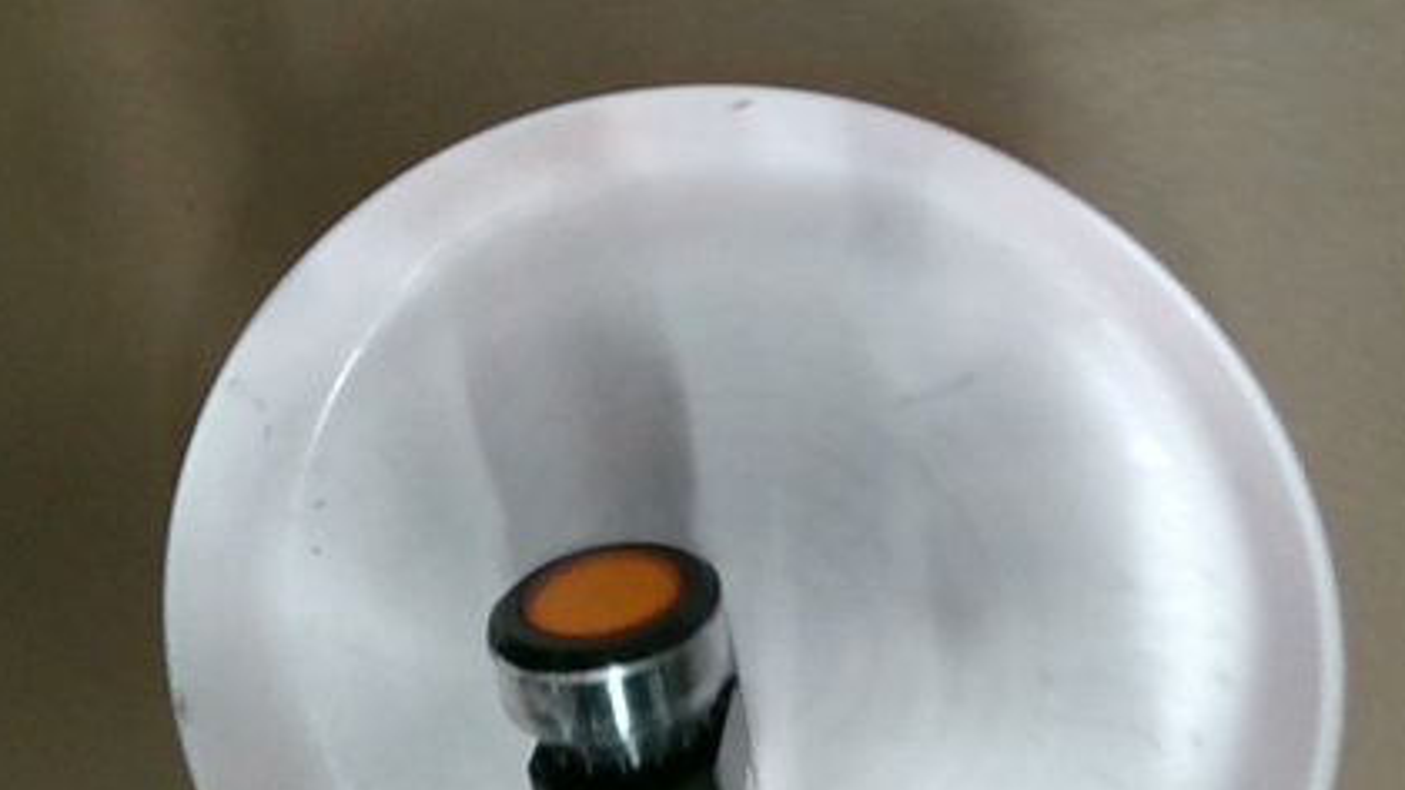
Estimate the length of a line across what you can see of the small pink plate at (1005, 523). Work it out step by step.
True span ~ 18.7 cm
Edges: (165, 630), (1339, 630)
Span in pixels = 1339 - 165 = 1174 px
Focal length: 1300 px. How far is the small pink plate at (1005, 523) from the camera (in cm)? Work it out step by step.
Distance from the camera = focal length * true span / span in pixels = 1300 * 18.7 / 1174 = 20.7 cm
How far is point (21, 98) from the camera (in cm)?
21.5
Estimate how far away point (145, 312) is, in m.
0.222
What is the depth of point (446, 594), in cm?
22.3
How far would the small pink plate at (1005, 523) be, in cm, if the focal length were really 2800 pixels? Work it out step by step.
Distance from the camera = focal length * true span / span in pixels = 2800 * 18.7 / 1174 = 44.6 cm
